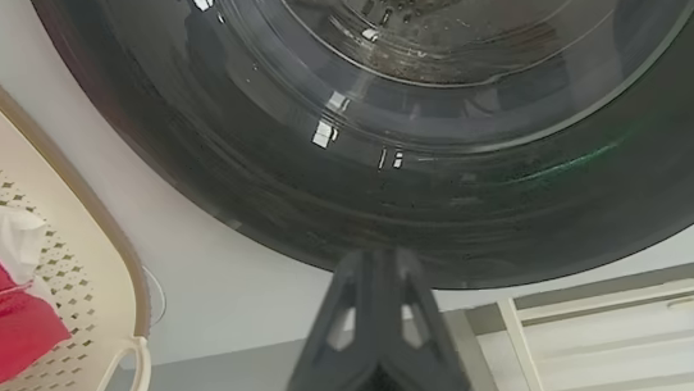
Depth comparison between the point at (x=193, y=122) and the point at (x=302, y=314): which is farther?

point at (x=302, y=314)

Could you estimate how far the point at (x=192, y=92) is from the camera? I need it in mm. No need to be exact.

427

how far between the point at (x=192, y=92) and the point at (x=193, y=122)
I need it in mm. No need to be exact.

20

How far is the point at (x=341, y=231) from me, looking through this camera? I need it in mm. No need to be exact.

461

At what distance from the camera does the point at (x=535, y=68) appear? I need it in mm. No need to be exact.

426

